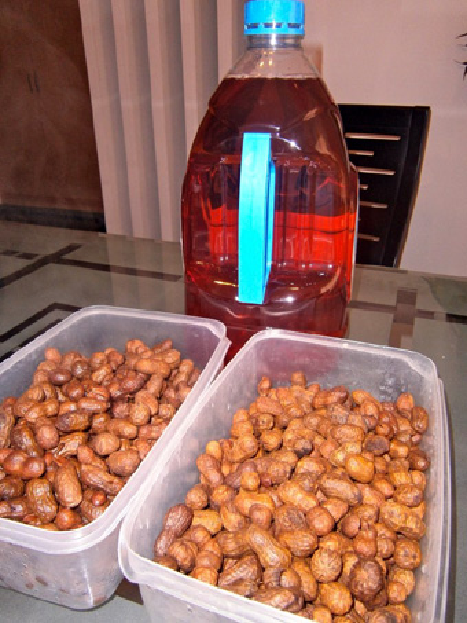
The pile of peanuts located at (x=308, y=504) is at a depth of 45 centimeters.
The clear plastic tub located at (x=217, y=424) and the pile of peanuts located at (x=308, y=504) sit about 8 centimeters from each other.
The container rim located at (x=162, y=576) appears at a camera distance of 39 centimeters.
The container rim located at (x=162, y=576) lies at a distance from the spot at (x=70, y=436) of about 13 centimeters.
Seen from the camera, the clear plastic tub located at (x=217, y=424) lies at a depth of 50 centimeters.
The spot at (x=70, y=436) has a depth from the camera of 49 centimeters.
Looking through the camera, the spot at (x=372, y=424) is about 50 centimeters away.
